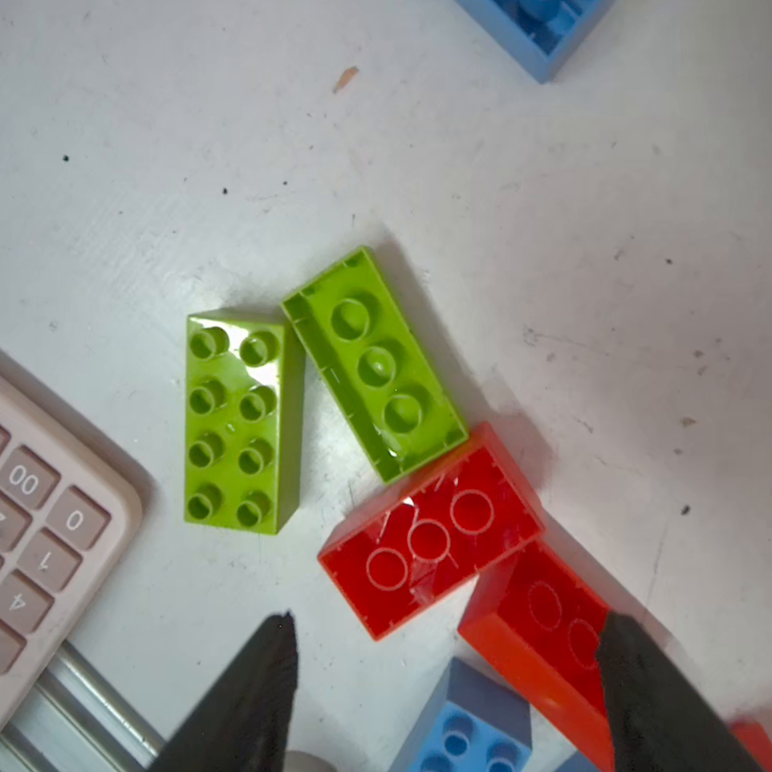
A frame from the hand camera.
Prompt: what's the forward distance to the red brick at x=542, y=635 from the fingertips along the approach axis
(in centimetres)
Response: 4.1 cm

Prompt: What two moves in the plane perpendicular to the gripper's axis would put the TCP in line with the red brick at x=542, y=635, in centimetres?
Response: 3.0 cm right / 5.4 cm down

